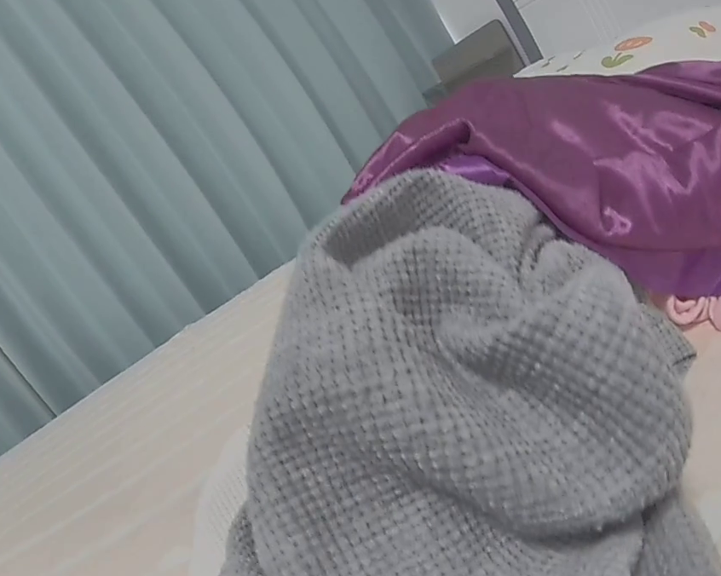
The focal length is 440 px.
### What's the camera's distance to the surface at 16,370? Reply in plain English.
Roughly 1.096 metres from the viewpoint.

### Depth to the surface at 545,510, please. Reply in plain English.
0.078 metres, roughly.

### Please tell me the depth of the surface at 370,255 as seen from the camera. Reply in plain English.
I'd say 0.119 metres.

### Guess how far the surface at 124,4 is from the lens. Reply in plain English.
I'd say 1.110 metres.

